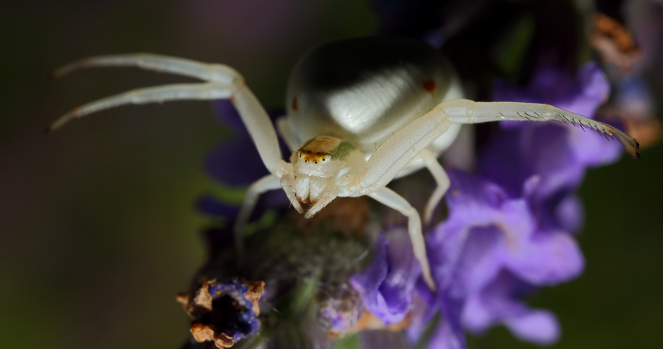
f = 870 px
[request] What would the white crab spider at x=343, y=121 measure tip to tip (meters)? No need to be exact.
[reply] 0.02
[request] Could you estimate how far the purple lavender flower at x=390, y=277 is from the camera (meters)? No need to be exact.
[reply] 0.03
